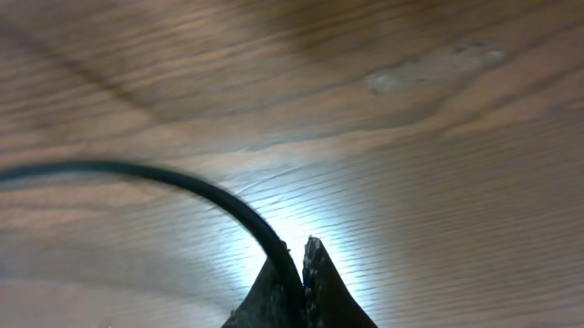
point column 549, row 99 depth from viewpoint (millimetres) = 184
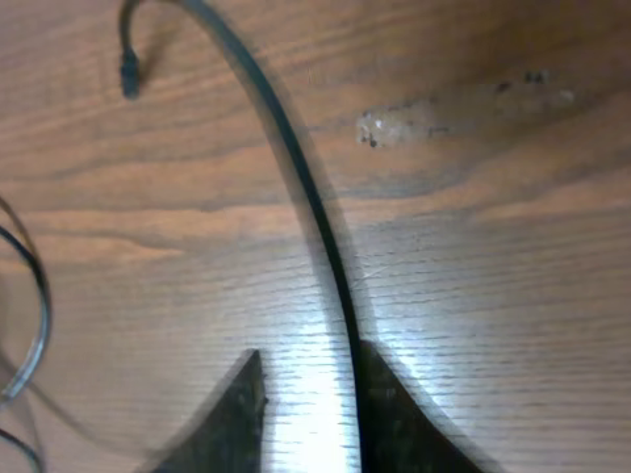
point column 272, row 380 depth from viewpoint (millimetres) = 215
